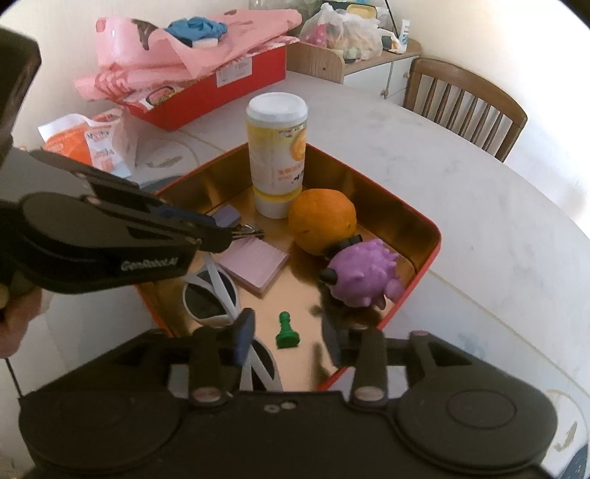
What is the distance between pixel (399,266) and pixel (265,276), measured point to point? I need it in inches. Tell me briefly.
Pixel (265,276) lies at a distance from pixel (399,266) of about 4.4 in.
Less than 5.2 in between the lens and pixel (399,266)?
No
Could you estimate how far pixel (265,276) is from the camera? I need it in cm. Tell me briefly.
The distance between the lens and pixel (265,276) is 20.9 cm.
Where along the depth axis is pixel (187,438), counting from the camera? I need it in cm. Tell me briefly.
The depth of pixel (187,438) is 4.1 cm.
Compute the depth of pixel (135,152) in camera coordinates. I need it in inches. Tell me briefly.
The z-distance from the camera to pixel (135,152) is 12.6 in.
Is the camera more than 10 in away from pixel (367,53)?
Yes
